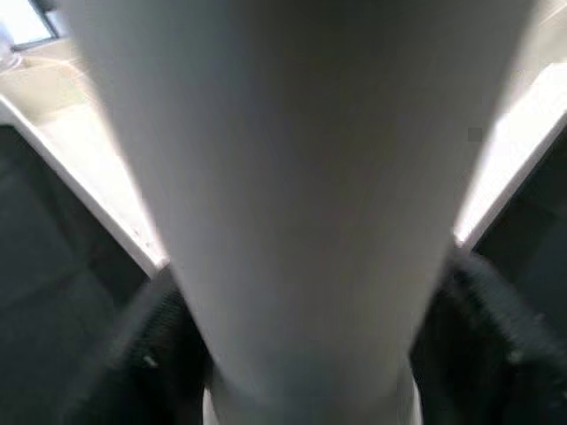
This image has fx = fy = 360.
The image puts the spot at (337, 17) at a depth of 35 millimetres.
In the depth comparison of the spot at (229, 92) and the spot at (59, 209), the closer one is the spot at (229, 92).
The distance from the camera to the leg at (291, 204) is 46 millimetres.
